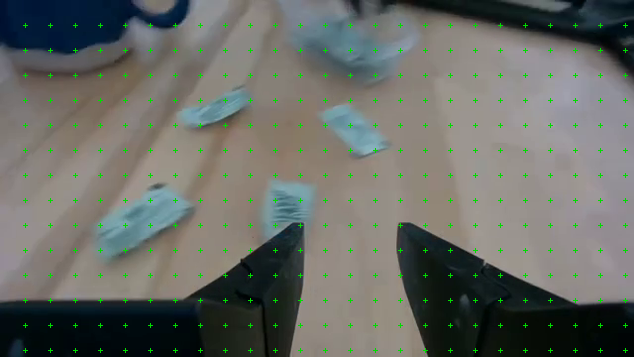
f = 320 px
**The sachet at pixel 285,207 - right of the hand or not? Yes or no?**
no

